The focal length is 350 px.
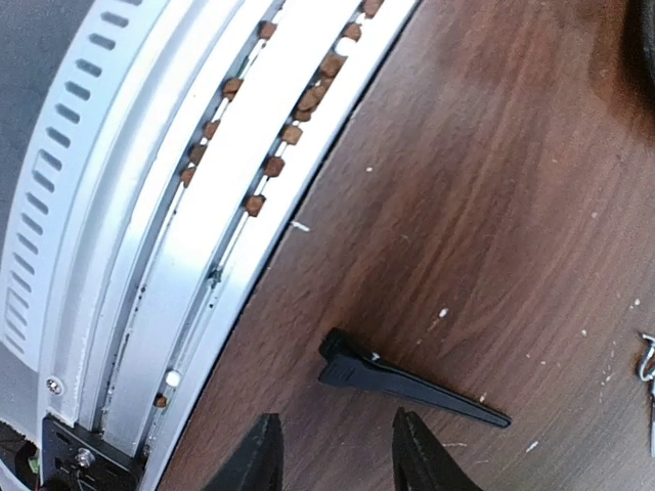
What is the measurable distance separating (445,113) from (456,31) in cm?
3.7

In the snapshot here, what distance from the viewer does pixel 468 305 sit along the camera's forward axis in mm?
139

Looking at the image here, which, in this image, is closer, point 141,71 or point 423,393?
point 141,71

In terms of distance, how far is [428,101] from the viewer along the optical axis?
4.85 inches

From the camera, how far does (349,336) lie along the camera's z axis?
0.460ft

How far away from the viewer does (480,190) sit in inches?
5.12

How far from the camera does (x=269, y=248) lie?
133 millimetres

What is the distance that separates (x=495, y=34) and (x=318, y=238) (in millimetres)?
115

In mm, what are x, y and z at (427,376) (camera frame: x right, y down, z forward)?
(43, 60, 146)

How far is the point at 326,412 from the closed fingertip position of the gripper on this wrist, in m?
0.061

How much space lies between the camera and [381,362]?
0.141 meters

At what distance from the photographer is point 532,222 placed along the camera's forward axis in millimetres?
133

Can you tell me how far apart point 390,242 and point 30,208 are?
0.169m

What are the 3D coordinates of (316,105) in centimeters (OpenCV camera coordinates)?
(-0.6, -5.2, 12.5)

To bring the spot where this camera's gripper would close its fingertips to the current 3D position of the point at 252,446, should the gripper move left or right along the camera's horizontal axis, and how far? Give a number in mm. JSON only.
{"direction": "left", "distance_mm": 21}

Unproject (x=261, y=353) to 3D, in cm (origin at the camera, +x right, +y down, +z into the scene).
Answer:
(-3.0, 4.7, 14.2)

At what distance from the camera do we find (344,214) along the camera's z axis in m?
0.131

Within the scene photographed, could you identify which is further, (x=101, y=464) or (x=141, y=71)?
(x=101, y=464)

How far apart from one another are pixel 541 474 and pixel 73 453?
304 millimetres

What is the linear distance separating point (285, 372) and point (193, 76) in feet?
0.423

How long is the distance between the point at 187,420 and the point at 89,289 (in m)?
0.081

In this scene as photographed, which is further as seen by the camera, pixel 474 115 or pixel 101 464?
pixel 101 464

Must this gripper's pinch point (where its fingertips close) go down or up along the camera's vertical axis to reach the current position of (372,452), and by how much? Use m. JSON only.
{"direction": "down", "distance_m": 0.052}

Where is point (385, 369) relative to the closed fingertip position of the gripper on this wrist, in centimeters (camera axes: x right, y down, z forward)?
(2.1, -0.1, 4.8)

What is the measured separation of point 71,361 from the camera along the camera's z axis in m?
0.141
